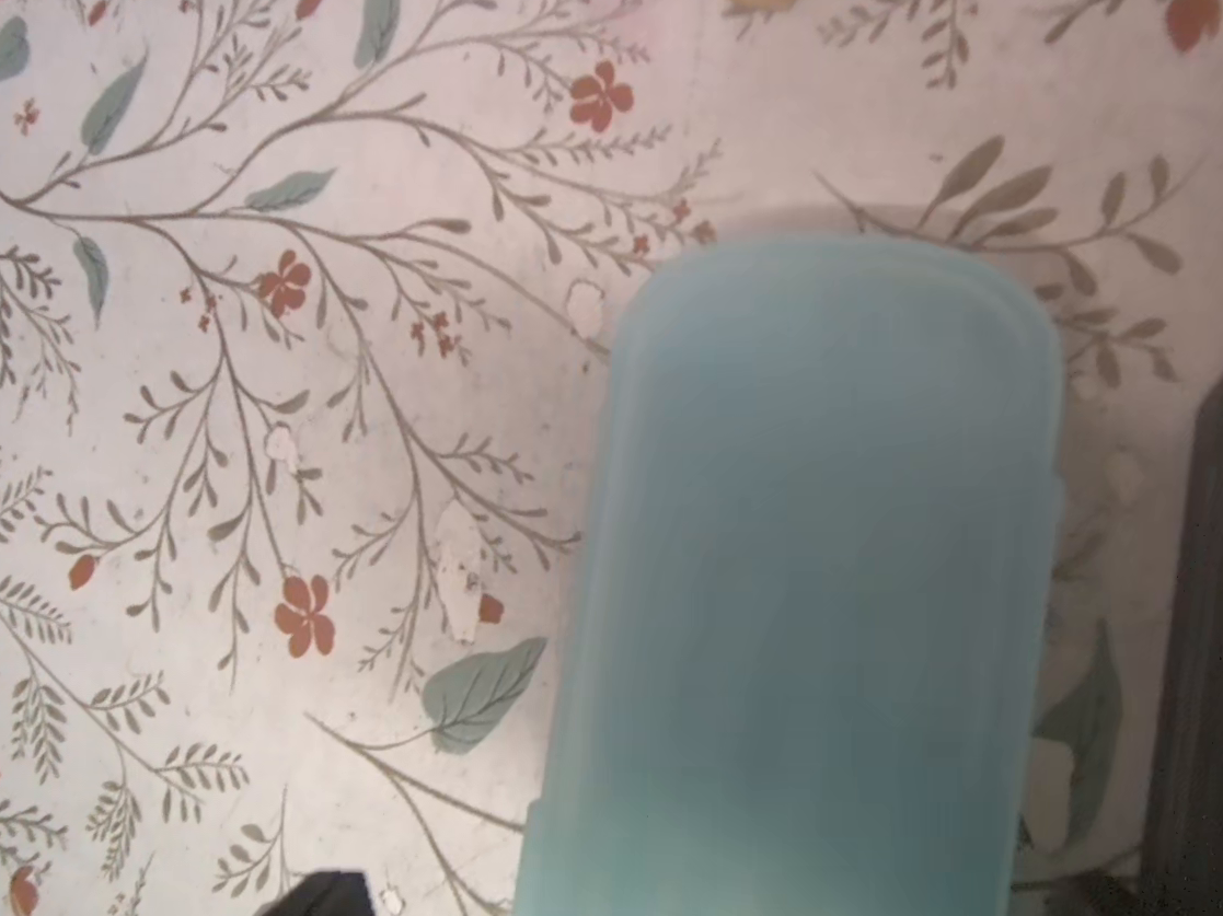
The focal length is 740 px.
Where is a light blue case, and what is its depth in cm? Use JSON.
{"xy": [771, 825], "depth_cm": 12.5}
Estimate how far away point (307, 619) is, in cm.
17.0
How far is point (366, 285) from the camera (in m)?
0.173
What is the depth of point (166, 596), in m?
0.186
